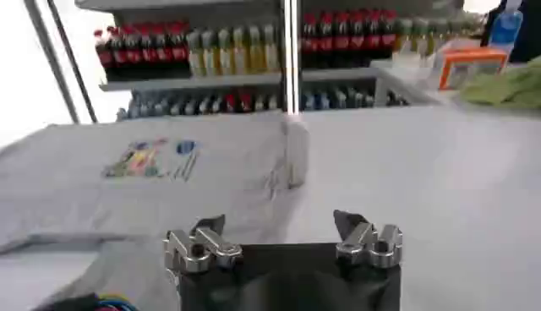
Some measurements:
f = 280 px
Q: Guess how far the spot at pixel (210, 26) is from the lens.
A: about 155 cm
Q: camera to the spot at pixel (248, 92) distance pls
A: about 149 cm
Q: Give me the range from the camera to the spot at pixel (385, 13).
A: about 129 cm
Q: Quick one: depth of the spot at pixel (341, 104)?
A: about 137 cm
